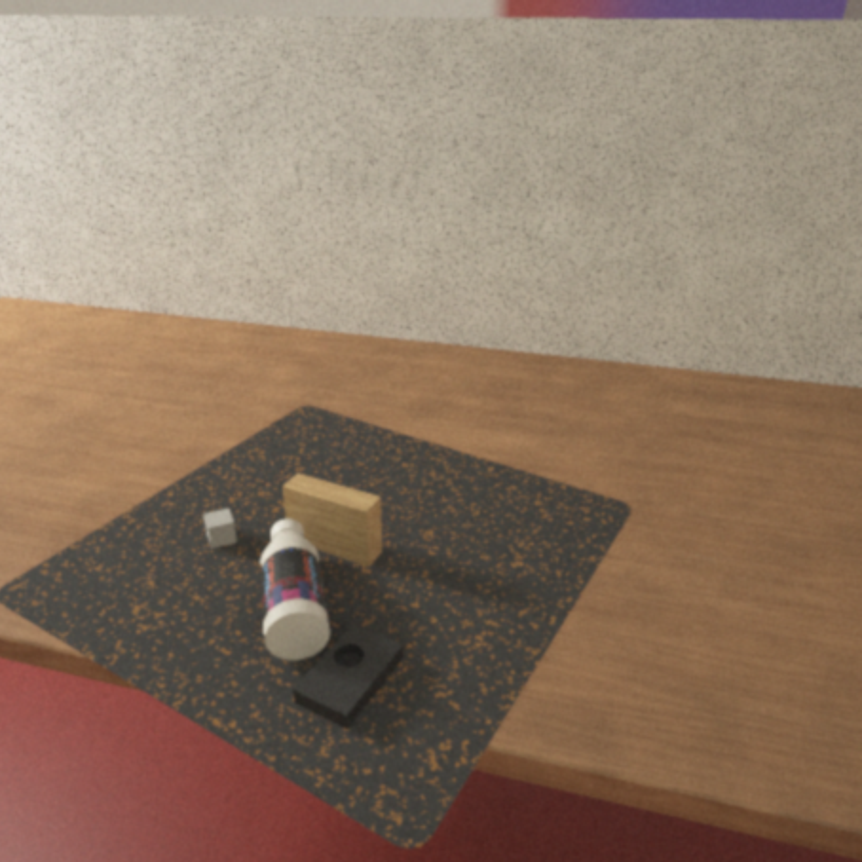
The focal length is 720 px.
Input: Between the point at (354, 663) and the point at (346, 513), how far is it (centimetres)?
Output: 14
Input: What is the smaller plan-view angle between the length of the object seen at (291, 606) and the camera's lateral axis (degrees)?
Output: 77
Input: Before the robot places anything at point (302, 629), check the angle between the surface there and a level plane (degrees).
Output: 90
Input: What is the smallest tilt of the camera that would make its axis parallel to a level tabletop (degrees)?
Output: 29
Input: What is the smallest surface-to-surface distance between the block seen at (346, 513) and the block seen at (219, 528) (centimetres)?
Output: 5
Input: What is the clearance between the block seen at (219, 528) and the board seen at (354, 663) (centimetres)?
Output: 18
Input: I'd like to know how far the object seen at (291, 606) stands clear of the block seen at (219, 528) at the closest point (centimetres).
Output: 4
